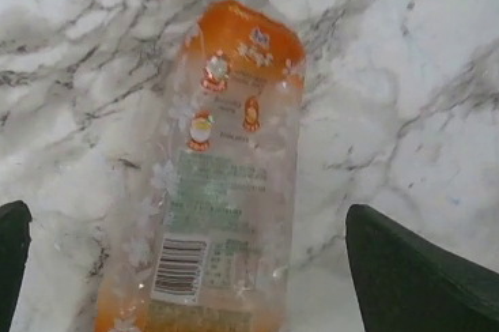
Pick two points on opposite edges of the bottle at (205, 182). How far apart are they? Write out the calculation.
Actual size ~ 7.1 cm
Endpoints: (148, 172), (292, 198)
Size in pixels = sqrt((292 - 148)**2 + (198 - 172)**2) = 146 px
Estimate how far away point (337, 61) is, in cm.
30.2
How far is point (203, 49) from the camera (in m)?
0.224
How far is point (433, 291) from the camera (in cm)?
9.3
